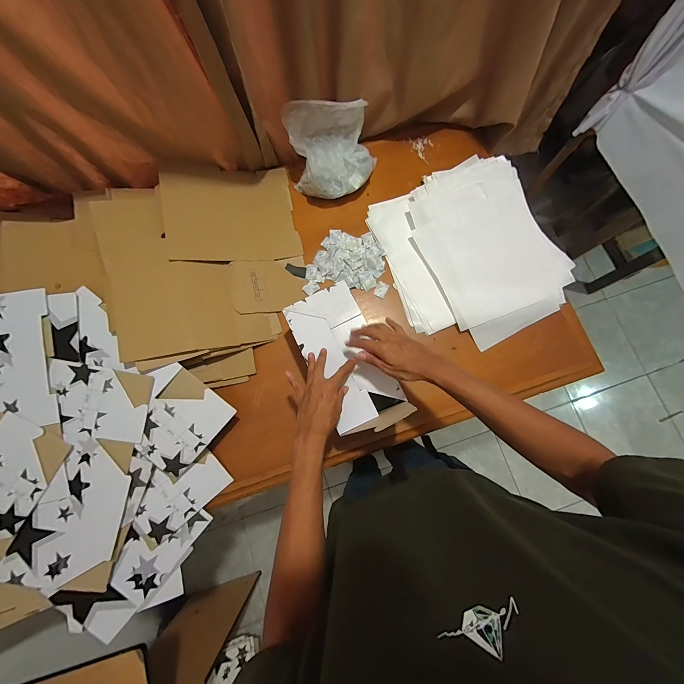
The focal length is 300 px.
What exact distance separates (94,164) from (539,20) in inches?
37.46

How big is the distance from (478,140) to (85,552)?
1.343m

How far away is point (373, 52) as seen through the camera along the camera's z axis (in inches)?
24.70

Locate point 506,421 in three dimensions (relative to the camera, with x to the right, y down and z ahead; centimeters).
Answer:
(23.6, 11.4, 43.3)

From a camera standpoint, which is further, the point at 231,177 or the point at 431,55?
the point at 231,177

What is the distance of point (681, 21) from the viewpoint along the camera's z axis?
0.628 metres

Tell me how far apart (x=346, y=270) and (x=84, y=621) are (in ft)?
2.978

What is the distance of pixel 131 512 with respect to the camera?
2.013 feet

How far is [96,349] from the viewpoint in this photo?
0.634m

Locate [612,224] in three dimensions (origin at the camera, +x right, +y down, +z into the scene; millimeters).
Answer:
(1239, -538, 1381)

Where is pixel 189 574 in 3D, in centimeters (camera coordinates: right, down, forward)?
(-64.0, 97.1, 126.3)

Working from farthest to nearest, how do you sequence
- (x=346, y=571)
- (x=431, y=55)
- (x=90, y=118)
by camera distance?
1. (x=431, y=55)
2. (x=90, y=118)
3. (x=346, y=571)

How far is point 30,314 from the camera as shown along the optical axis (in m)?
0.615

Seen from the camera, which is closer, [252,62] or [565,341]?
[252,62]

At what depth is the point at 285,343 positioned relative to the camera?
74.0 cm

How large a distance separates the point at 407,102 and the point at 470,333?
0.593 metres

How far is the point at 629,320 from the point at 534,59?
4.949 ft

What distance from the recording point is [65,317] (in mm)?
631

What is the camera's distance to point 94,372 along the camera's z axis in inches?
24.40

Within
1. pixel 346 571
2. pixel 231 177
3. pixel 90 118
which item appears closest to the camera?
pixel 346 571

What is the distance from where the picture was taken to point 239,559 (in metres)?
1.353

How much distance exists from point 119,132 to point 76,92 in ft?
0.329

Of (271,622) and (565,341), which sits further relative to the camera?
(565,341)
